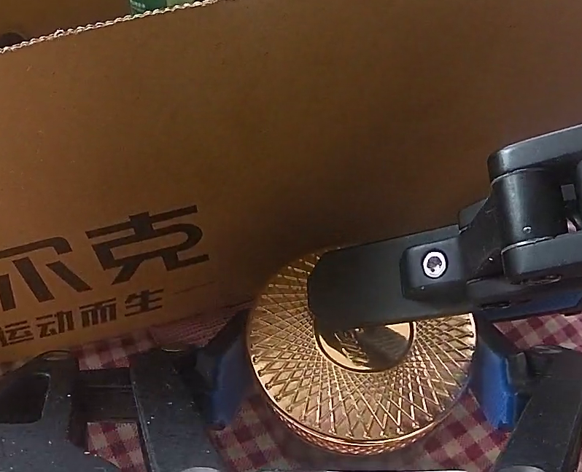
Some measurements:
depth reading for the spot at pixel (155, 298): 161 mm
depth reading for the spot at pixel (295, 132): 126 mm
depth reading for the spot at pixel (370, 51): 112 mm
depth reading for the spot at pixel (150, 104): 106 mm
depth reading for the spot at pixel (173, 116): 111 mm
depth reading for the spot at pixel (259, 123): 120 mm
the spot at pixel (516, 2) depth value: 112 mm
